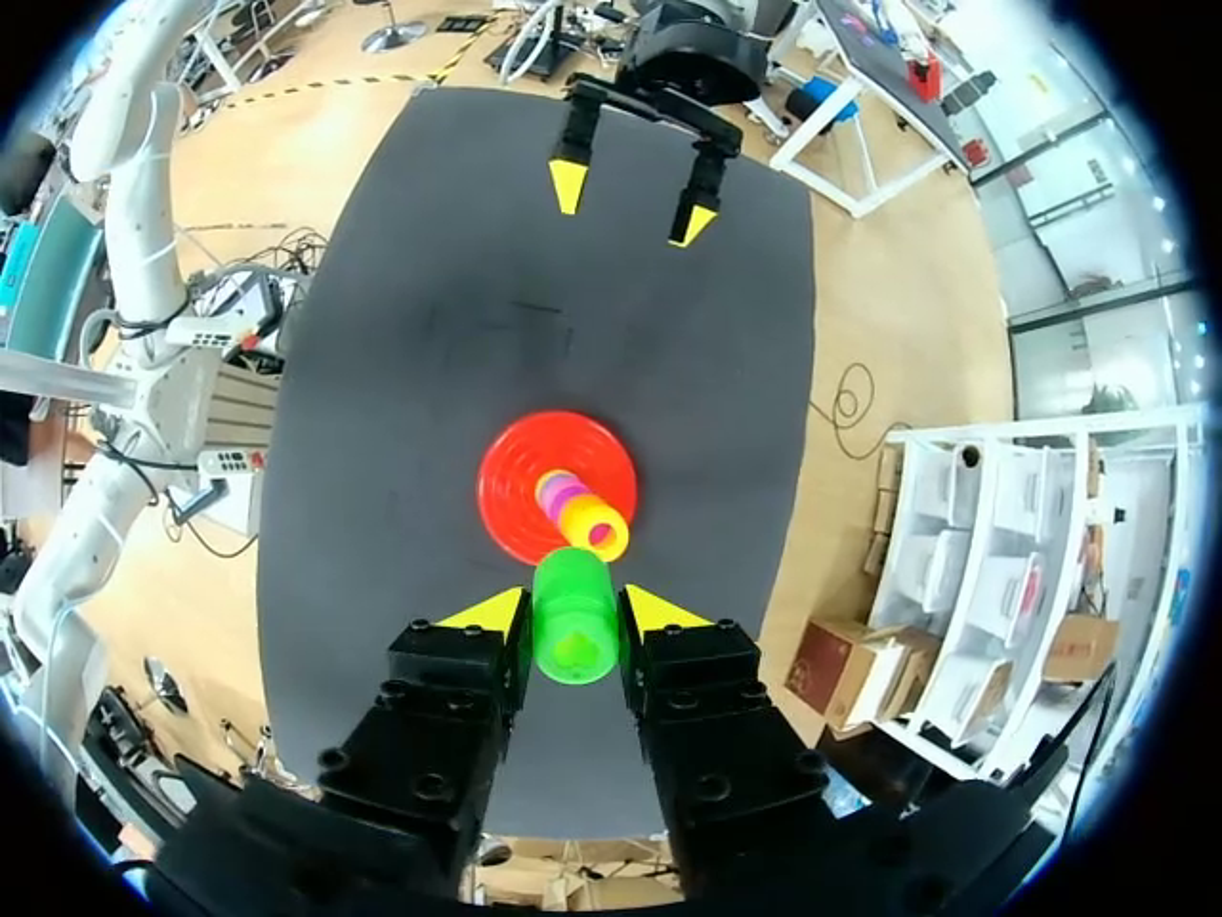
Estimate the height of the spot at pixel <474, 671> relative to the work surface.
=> 0.361 m
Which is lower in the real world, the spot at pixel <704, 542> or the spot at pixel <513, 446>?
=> The spot at pixel <704, 542>
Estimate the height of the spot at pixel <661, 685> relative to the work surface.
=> 0.366 m
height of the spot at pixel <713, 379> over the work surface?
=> 0.000 m
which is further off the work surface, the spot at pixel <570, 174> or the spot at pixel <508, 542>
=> The spot at pixel <570, 174>
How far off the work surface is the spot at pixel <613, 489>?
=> 0.024 m
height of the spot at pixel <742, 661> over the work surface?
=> 0.369 m
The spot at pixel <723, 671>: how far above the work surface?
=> 0.369 m
